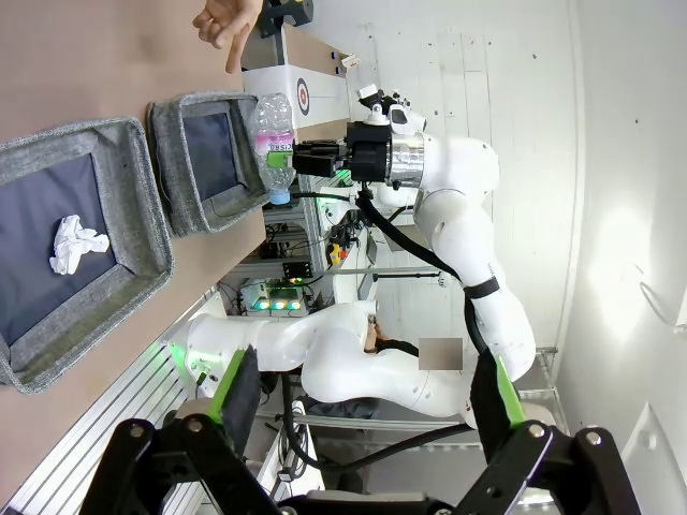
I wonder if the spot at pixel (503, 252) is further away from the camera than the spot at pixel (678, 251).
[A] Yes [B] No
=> A
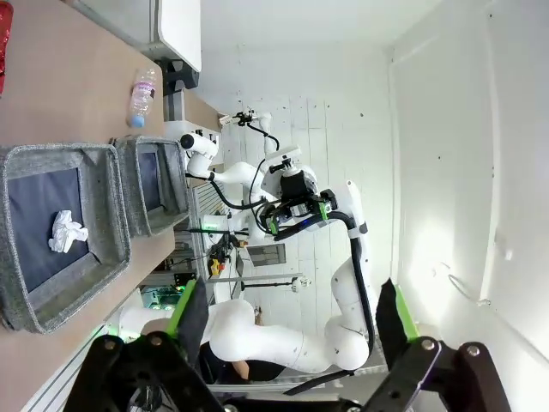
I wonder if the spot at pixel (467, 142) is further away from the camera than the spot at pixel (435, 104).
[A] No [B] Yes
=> A
